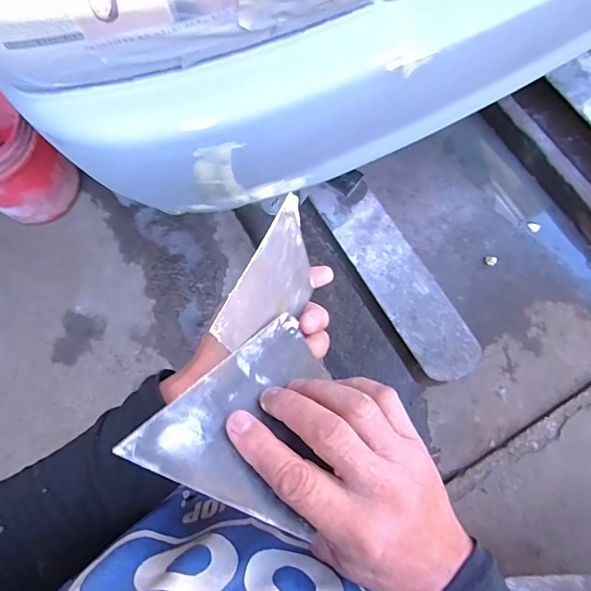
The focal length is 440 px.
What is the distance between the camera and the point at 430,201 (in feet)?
5.00

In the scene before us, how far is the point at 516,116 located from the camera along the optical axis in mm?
1594

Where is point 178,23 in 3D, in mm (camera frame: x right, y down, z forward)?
(-98, -229, 370)

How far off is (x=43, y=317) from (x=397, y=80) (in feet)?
4.34

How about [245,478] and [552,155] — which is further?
[552,155]

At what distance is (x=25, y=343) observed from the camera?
4.430 feet

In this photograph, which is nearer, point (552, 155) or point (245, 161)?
point (245, 161)

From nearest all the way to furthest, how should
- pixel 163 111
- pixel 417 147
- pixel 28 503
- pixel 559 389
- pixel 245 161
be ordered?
pixel 28 503 → pixel 163 111 → pixel 245 161 → pixel 559 389 → pixel 417 147

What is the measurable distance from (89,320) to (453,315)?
1.07 m

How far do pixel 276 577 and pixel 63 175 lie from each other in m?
1.51

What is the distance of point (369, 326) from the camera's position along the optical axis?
1403 millimetres

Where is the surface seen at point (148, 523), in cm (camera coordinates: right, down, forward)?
(-9.0, 13.9, 26.7)

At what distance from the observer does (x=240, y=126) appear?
1.468ft

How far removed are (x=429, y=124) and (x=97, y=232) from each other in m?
1.20

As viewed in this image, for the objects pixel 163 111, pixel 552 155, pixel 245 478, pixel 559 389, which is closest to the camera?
pixel 245 478

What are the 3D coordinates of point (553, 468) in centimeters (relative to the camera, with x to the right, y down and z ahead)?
(72.0, 48.4, 122.3)

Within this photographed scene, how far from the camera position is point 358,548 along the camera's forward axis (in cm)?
20.9

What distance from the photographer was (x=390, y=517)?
0.21 metres

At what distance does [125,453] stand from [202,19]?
0.35 metres

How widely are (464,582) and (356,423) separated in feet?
0.36

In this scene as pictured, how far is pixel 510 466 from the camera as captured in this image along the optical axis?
1.23 metres

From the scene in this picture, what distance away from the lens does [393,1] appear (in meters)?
0.44

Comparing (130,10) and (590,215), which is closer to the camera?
(130,10)
